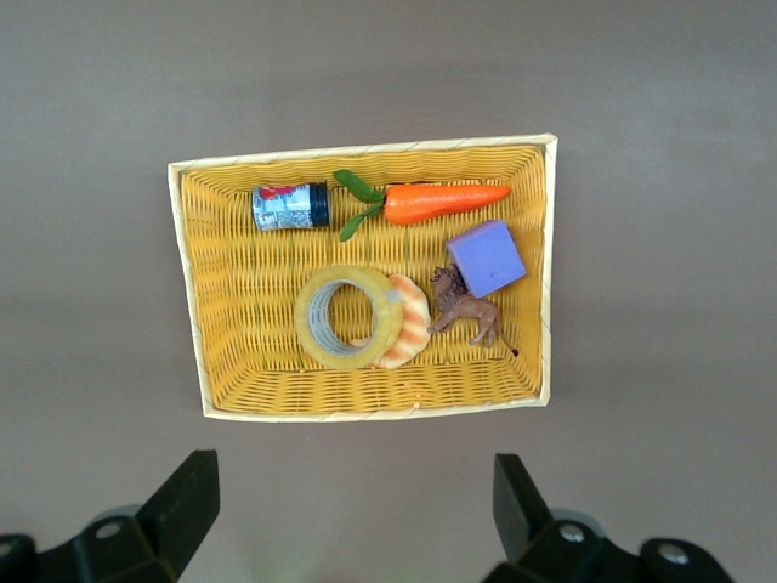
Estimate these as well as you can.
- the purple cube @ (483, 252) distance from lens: 49 centimetres
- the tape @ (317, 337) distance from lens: 51 centimetres
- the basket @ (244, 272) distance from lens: 55 centimetres
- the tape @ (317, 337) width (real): 12 centimetres
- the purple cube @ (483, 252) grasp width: 6 centimetres
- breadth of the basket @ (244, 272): 38 centimetres
